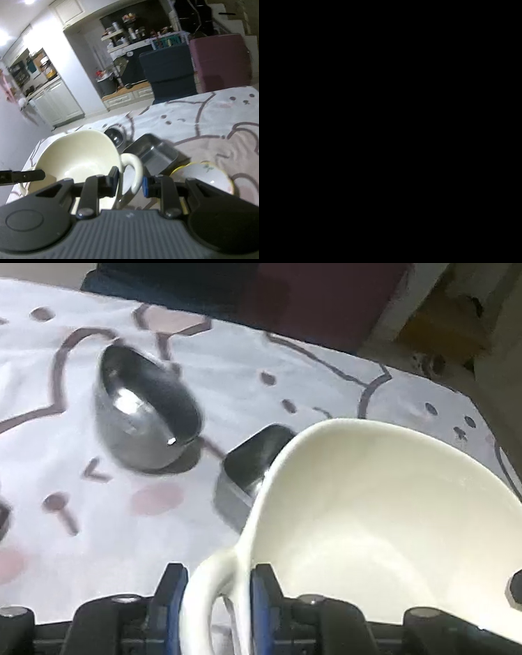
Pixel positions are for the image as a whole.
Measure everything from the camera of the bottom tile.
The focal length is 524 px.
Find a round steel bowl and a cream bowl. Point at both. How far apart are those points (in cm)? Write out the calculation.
Round steel bowl: at (146, 412), depth: about 46.9 cm
Cream bowl: at (391, 524), depth: about 22.0 cm
Gap in the image plane: about 15.8 cm
Depth gap = 46.9 - 22.0 = 24.9 cm
Distance = sqrt(gap in the image plane^2 + depth gap^2) = sqrt(15.8^2 + 24.9^2) = 29.5 cm
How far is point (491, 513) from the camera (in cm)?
22.0
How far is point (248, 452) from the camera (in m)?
0.45
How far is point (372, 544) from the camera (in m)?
0.22
